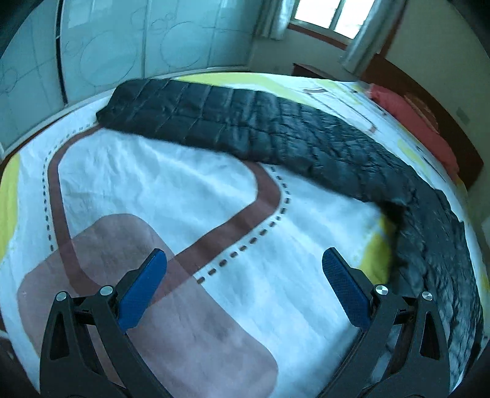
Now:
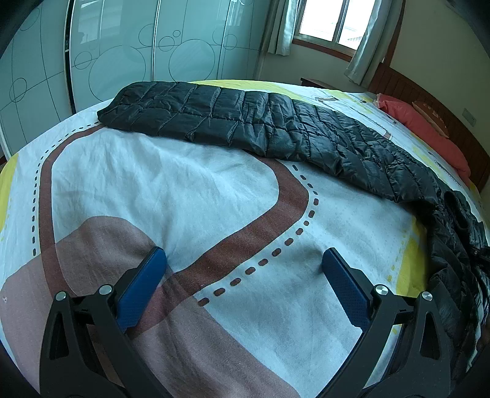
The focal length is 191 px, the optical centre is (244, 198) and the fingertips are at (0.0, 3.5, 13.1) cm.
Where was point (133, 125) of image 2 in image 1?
[131, 127]
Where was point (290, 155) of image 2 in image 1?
[268, 159]
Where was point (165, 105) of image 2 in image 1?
[159, 107]
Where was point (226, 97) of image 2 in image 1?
[215, 97]
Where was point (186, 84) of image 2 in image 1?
[177, 82]
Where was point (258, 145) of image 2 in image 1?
[240, 149]
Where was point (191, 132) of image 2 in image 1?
[184, 136]
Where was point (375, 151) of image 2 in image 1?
[352, 151]
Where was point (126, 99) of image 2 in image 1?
[122, 99]
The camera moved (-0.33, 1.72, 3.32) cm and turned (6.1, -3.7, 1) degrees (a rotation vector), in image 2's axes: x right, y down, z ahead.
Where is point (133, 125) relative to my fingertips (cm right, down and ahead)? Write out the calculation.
In image 1: (131, 127)
Lens distortion: large, but it has little effect on this depth
With the camera's turn undone = (131, 127) rotated by (-6.1, 3.7, -1) degrees = (149, 153)
Shift in y = 153 - 125 = 28 px
Pixels from centre = 153 - 198 = -45 px
Depth = (focal length * move down - pixels from centre * move ahead) / shift = (191 * 1.72 - (-45) * 3.32) / 28 = (328.52 - (-149.4)) / 28 = 477.92 / 28 = 17.1 cm
Right of the camera ~ -12.1 cm
Down from the camera ~ -8.0 cm
Offset = (right, down, depth) - fingertips = (-12.1, -8.0, 17.1) - (0.0, 3.5, 13.1) = (-12.1, -11.5, 4.0) cm
Is that point where the fingertips would close? no
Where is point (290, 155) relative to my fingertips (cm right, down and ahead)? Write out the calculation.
In image 1: (268, 159)
Lens distortion: small
With the camera's turn undone = (268, 159) rotated by (-6.1, 3.7, -1) degrees = (280, 179)
Shift in y = 179 - 155 = 24 px
Pixels from centre = 179 - 198 = -19 px
Depth = (focal length * move down - pixels from centre * move ahead) / shift = (191 * 1.72 - (-19) * 3.32) / 24 = (328.52 - (-63.08)) / 24 = 391.6 / 24 = 16.3 cm
Right of the camera ~ 4.1 cm
Down from the camera ~ -3.8 cm
Offset = (right, down, depth) - fingertips = (4.1, -3.8, 16.3) - (0.0, 3.5, 13.1) = (4.1, -7.3, 3.2) cm
Is that point where the fingertips would close? no
